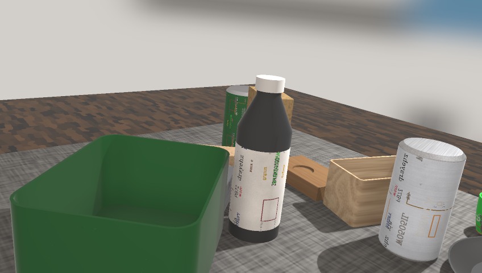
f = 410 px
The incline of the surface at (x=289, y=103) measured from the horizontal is 90 deg.
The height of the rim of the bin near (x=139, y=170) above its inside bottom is 8.8 cm.
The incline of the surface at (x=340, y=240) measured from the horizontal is 0 deg.
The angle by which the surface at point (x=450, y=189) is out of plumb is 0 deg.
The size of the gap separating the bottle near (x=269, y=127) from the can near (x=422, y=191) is 11.5 cm.
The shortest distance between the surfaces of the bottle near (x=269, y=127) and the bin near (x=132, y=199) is 0.5 cm.
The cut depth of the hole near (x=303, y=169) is 0.3 cm.
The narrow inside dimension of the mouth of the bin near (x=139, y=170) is 14.2 cm.
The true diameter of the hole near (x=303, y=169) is 3.3 cm.
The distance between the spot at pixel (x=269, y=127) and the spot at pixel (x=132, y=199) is 19.7 cm.
